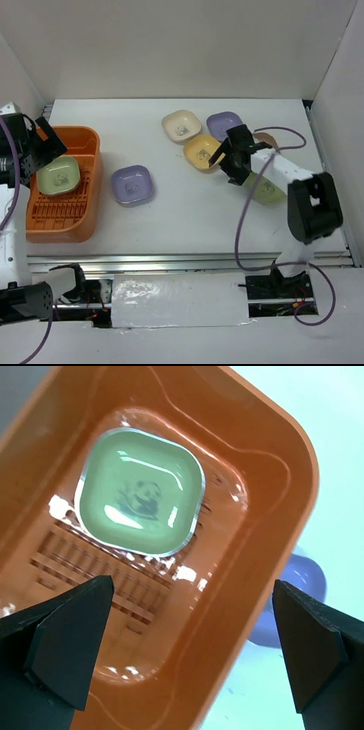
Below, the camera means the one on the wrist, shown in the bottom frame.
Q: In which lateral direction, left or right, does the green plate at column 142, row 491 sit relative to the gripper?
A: left
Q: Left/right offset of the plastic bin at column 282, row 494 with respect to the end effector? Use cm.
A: right 10.1
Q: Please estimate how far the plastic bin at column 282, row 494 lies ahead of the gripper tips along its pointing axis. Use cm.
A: 20.0
